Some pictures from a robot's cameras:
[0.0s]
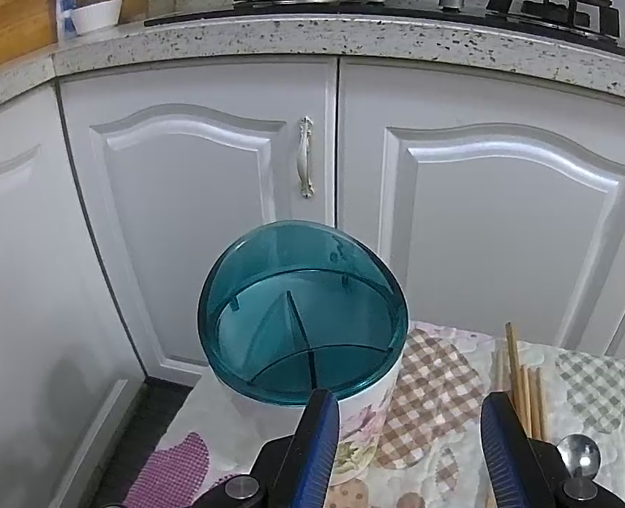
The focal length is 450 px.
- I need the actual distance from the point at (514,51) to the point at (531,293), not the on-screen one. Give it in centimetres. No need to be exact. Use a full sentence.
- A straight line from the point at (514,51) to the point at (531,293) would be 34 cm long.
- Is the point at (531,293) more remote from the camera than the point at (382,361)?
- Yes
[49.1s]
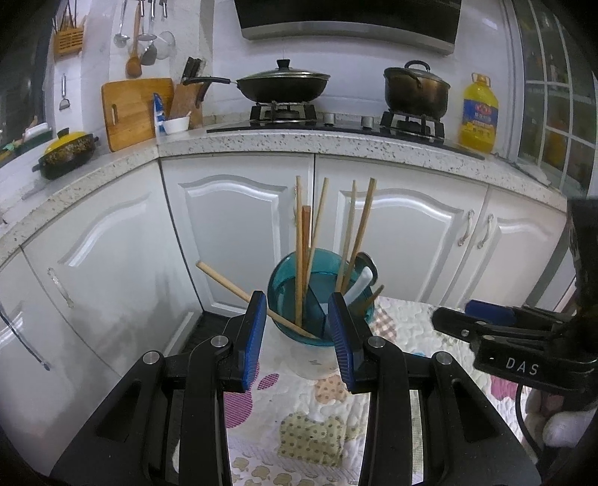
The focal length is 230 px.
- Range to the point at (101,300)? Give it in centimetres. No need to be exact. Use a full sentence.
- The camera depth at the point at (101,300) is 40 cm.
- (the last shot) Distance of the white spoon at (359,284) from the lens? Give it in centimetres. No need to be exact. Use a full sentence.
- The depth of the white spoon at (359,284) is 24 cm.
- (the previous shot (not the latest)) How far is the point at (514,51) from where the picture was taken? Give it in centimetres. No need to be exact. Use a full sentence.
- The point at (514,51) is at a depth of 40 cm.
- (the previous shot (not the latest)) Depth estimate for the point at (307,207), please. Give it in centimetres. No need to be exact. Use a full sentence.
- From where the picture was taken, the point at (307,207) is about 60 cm away.
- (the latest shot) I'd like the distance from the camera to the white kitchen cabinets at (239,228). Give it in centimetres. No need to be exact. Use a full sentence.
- The white kitchen cabinets at (239,228) lie at roughly 63 cm from the camera.
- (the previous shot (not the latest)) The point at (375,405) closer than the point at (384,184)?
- Yes
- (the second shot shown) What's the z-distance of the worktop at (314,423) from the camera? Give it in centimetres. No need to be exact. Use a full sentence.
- The distance from the camera to the worktop at (314,423) is 22 cm.
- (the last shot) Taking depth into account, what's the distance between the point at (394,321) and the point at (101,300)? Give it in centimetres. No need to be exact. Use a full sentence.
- The real-world distance between the point at (394,321) and the point at (101,300) is approximately 65 cm.
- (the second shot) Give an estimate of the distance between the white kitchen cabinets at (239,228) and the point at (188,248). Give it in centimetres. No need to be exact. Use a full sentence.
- The white kitchen cabinets at (239,228) and the point at (188,248) sit about 24 cm from each other.
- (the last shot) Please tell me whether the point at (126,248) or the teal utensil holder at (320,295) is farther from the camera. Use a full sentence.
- Between the point at (126,248) and the teal utensil holder at (320,295), the one lying at greater depth is the point at (126,248).
